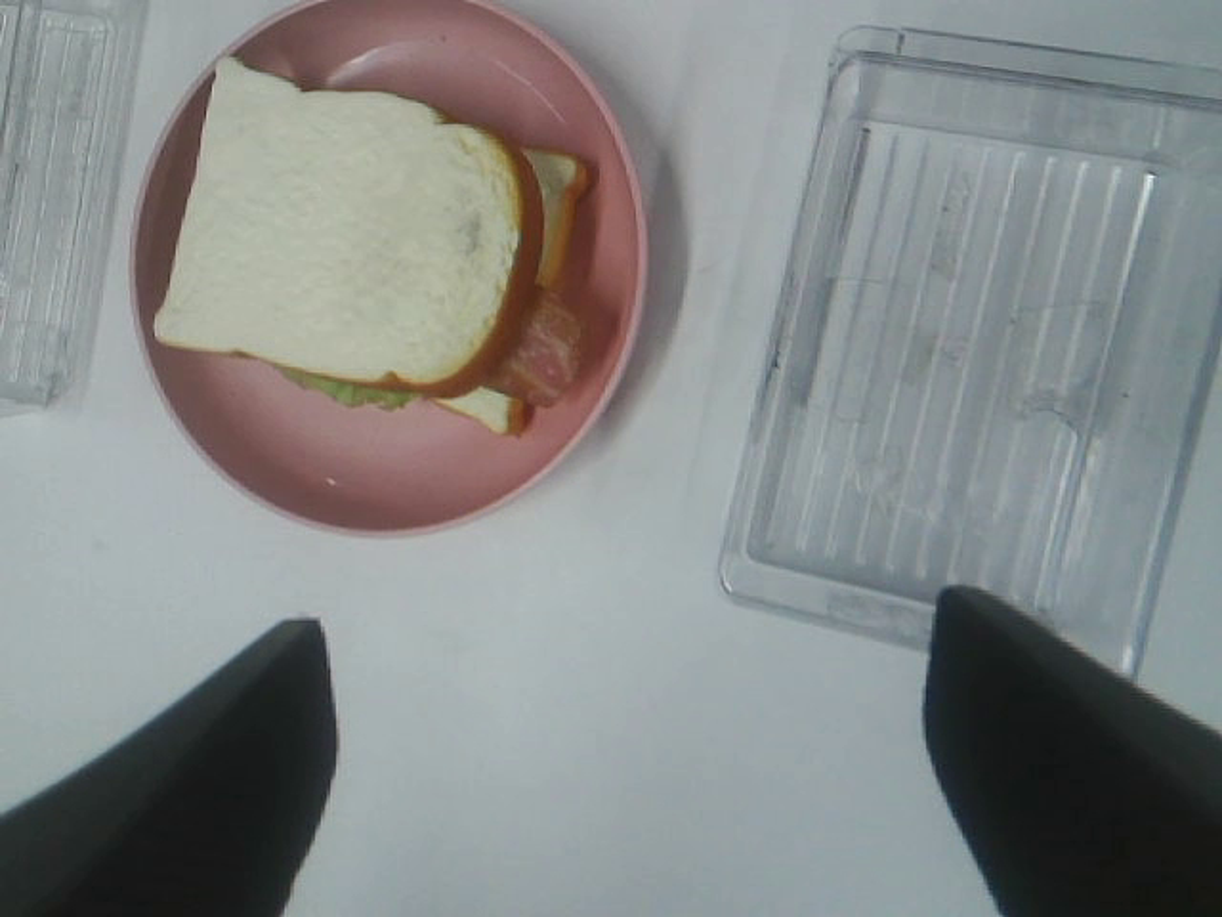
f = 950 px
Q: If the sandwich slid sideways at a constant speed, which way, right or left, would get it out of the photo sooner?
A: left
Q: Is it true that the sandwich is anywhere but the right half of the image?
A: yes
